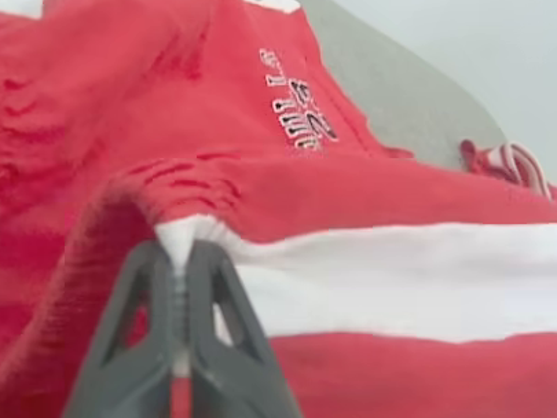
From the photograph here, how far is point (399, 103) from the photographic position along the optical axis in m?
0.525

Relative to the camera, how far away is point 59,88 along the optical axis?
18.1 cm

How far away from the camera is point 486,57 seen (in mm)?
973

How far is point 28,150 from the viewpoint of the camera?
0.569 feet

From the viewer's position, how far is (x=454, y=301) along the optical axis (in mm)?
173

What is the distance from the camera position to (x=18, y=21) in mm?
180

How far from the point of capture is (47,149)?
0.178 meters

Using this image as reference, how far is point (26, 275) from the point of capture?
0.172 meters

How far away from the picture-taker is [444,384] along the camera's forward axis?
169mm
